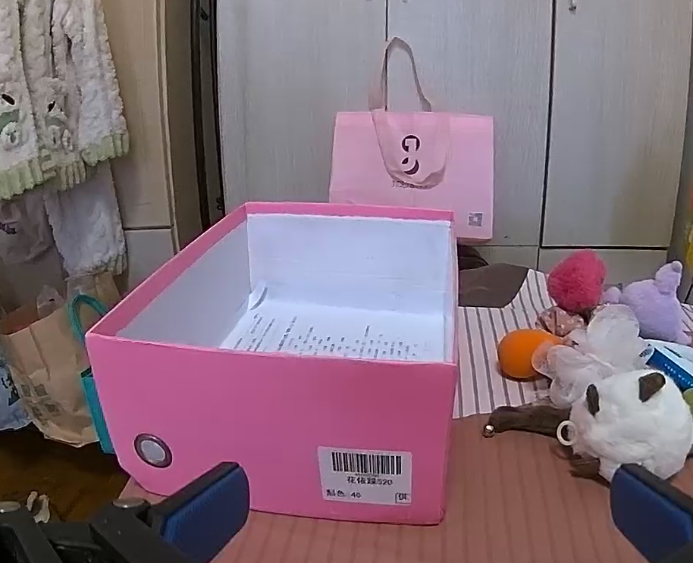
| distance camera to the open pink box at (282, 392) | 27.6 centimeters |
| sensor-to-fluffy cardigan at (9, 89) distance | 88.5 centimeters |
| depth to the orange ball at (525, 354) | 43.0 centimeters |
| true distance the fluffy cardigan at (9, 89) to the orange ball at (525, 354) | 100.2 centimeters |
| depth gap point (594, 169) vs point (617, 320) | 78.6 centimeters |
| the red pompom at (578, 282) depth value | 46.3 centimeters |
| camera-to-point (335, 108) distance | 114.8 centimeters |
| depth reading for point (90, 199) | 125.5 centimeters |
